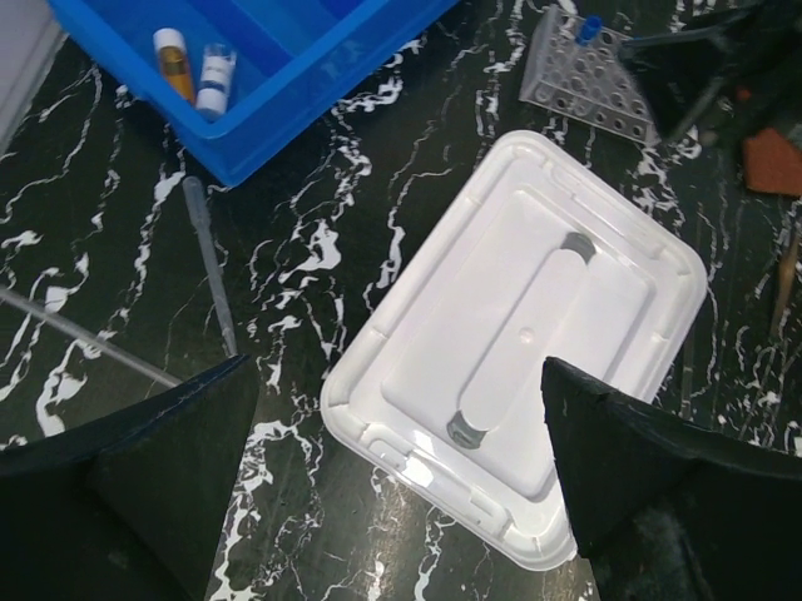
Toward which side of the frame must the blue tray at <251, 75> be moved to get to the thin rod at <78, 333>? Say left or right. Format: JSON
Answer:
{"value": "left"}
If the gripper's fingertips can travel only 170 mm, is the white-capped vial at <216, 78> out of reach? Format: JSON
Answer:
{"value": true}
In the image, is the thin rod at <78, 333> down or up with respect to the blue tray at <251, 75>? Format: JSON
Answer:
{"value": "down"}
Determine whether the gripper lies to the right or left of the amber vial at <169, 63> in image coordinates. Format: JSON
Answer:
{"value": "right"}
